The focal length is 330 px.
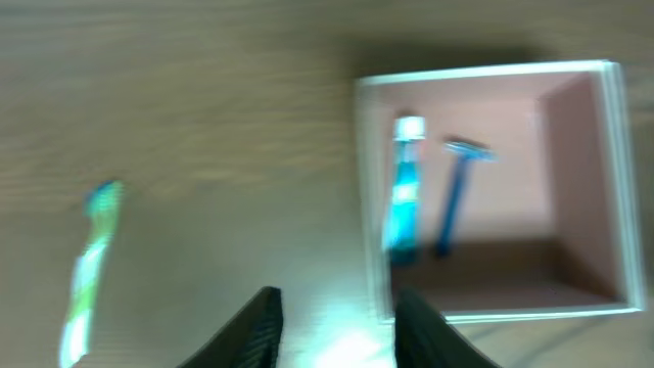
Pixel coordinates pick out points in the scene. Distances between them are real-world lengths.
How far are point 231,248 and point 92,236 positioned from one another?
0.505ft

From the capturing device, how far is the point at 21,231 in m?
0.359

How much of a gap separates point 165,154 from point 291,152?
0.138m

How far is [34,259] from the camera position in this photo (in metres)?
0.356

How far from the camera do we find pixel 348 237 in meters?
0.341

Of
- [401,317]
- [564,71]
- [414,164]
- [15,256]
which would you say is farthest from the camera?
[15,256]

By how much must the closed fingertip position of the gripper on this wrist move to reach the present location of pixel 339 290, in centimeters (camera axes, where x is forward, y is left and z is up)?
(24.3, -1.2, -7.5)

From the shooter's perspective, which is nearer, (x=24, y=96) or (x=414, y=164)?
(x=414, y=164)

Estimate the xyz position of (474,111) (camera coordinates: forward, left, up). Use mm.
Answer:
(341, -150, 75)

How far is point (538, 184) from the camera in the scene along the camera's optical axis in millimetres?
334

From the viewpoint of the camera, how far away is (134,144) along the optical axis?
0.359 m

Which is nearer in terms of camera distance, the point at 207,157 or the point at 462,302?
the point at 462,302

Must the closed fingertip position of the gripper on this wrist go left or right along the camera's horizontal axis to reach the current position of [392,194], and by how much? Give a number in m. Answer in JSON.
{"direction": "right", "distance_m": 0.064}

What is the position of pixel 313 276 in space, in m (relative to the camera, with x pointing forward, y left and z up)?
(0.341, 0.017, -0.094)

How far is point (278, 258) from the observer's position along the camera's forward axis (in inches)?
13.52

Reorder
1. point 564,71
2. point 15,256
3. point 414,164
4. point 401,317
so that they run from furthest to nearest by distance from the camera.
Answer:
point 15,256
point 414,164
point 564,71
point 401,317

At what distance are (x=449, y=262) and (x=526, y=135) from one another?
0.498ft

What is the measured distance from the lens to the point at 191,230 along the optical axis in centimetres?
35.0

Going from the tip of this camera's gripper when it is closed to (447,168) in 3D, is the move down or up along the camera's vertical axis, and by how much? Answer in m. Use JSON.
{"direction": "up", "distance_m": 0.050}

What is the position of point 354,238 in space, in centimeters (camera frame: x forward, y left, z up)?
(34.1, -2.5, -5.5)

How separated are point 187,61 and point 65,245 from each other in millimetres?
239

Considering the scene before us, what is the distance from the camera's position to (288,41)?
35.7cm

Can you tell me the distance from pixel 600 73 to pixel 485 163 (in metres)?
0.117

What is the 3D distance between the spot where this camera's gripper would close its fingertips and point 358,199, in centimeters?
25.0

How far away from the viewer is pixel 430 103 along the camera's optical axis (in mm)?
337

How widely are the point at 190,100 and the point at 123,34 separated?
0.111 meters

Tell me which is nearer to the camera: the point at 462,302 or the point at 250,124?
the point at 462,302
